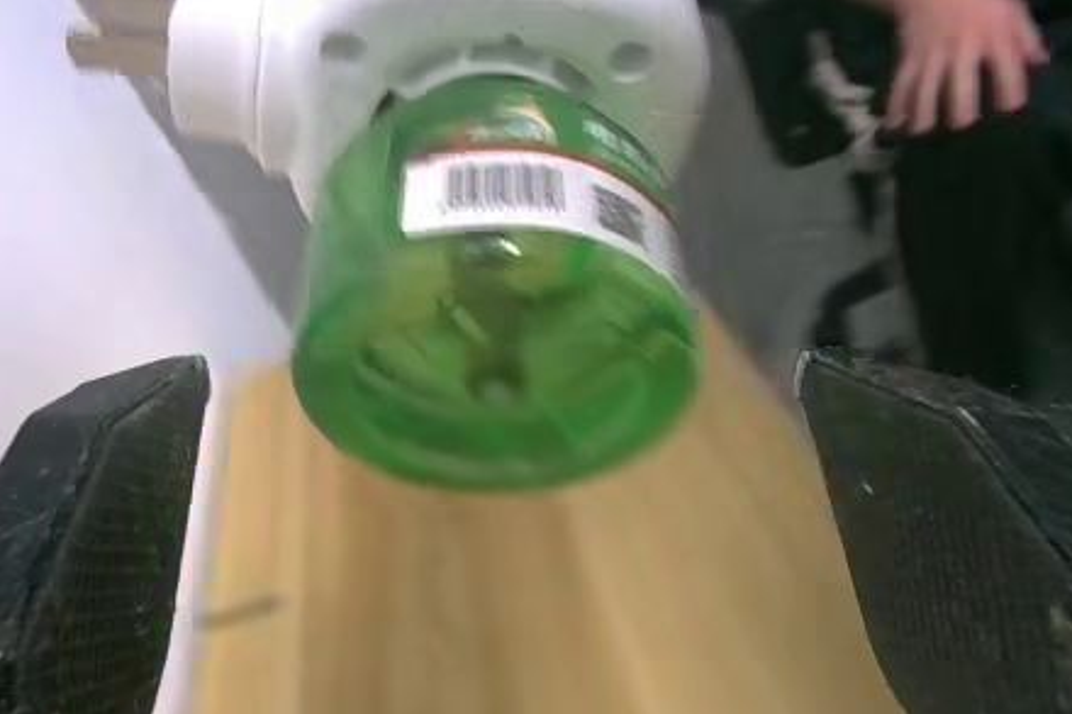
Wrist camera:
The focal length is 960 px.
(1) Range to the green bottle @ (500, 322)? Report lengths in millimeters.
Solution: 103 mm, roughly.
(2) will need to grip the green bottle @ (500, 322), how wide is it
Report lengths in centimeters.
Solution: That'd be about 4.1 cm.
